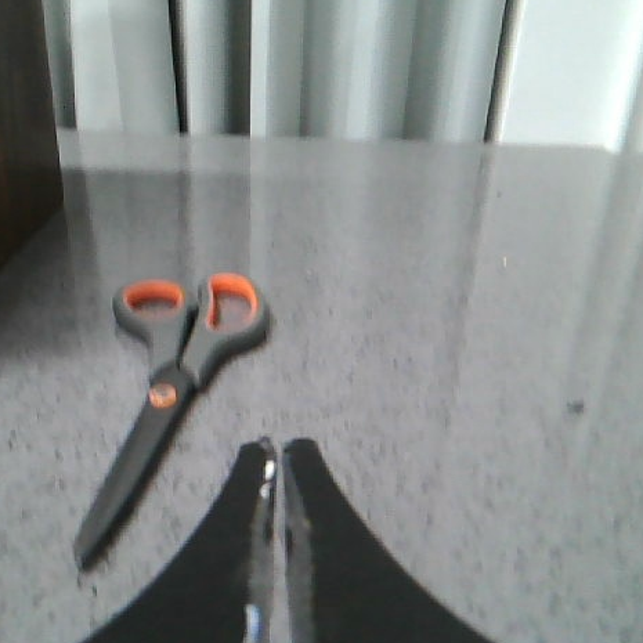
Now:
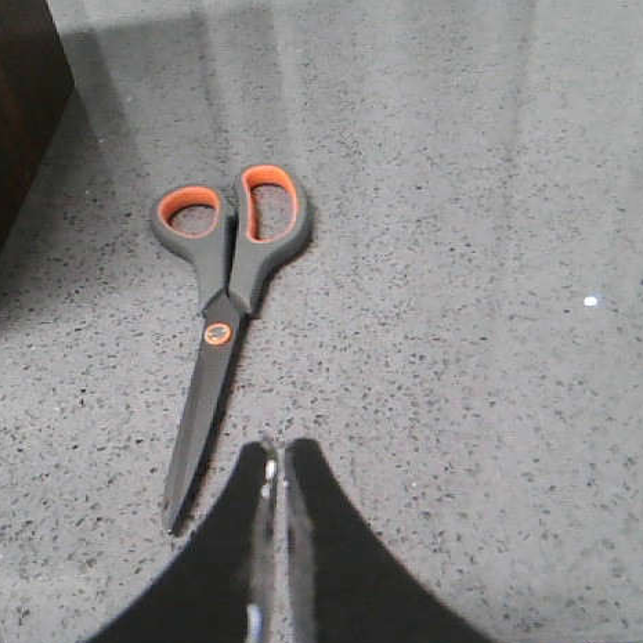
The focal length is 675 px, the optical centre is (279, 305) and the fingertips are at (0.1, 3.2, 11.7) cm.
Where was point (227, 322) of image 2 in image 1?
[174, 388]
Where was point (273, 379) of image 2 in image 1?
[210, 444]
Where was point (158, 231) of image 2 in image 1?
[119, 312]
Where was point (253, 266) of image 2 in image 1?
[208, 348]
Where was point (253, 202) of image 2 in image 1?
[215, 300]
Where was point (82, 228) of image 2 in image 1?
[44, 305]
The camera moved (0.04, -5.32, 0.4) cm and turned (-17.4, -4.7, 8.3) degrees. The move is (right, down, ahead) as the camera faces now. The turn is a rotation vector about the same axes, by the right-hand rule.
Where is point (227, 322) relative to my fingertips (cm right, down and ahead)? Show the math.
Same point in image 1: (174, 388)
Lens distortion: small
With the camera's turn undone = (174, 388) rotated by (17.4, 4.7, -8.3) degrees = (228, 192)
Disparity in y = 192 − 322 = -130 px
Pixels from centre = 192 − 305 = -113 px
Depth = (focal length × move down − pixels from centre × move ahead) ÷ disparity = (675 × (-5.32) − (-113) × 0.4) ÷ (-130) = (-3591 − (-45.2)) ÷ (-130) = -3545.8 ÷ (-130) = 27.3 cm
Right of the camera = (x − centre x) × depth ÷ focal length = (227 − 279) × 27.3 ÷ 675 = -2.1 cm
Down from the camera = (y − centre y) × depth ÷ focal length = (322 − 305) × 27.3 ÷ 675 = 0.7 cm
From the fingertips = (right, down, depth) − fingertips = (-2.1, 0.7, 27.3) − (0.1, 3.2, 11.7) = (-2.2, -2.5, 15.6) cm
Between the fingers? no
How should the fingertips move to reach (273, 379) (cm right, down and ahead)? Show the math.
Same point in image 1: (210, 444)
Lens distortion: small
With the camera's turn undone = (210, 444) rotated by (17.4, 4.7, -8.3) degrees = (272, 242)
Disparity in y = 242 − 379 = -137 px
Pixels from centre = 242 − 305 = -63 px
Depth = (focal length × move down − pixels from centre × move ahead) ÷ disparity = (675 × (-5.32) − (-63) × 0.4) ÷ (-137) = (-3591 − (-25.2)) ÷ (-137) = -3565.8 ÷ (-137) = 26.0 cm
Right of the camera = (x − centre x) × depth ÷ focal length = (273 − 279) × 26.0 ÷ 675 = -0.2 cm
Down from the camera = (y − centre y) × depth ÷ focal length = (379 − 305) × 26.0 ÷ 675 = 2.9 cm
From the fingertips = (right, down, depth) − fingertips = (-0.2, 2.9, 26.0) − (0.1, 3.2, 11.7) = (-0.3, -0.3, 14.3) cm
Between the fingers? no
